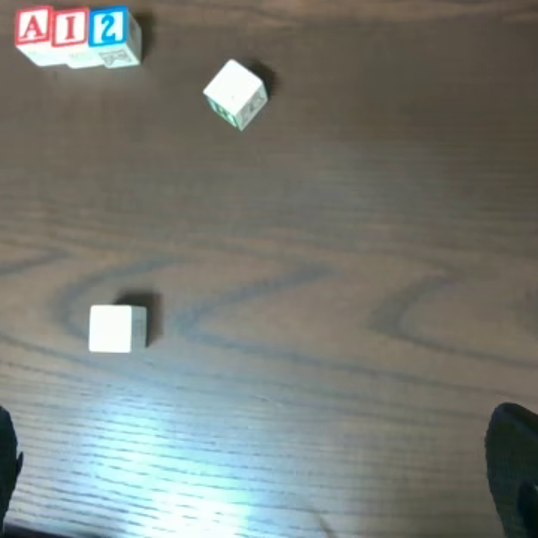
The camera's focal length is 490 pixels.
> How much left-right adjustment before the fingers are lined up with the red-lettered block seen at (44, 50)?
Left by 15.2 centimeters
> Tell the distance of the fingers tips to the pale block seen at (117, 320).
23.9 centimeters
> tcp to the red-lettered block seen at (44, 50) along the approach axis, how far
32.3 centimeters
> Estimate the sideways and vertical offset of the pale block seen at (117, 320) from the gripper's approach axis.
Left by 8.4 centimeters, down by 9.3 centimeters
